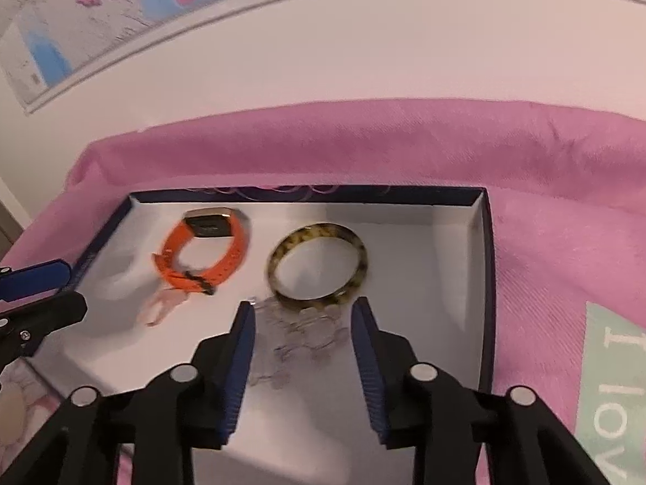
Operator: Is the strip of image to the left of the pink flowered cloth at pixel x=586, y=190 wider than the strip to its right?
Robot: yes
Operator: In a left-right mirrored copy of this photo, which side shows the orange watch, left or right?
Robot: right
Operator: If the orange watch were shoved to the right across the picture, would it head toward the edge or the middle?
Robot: the middle
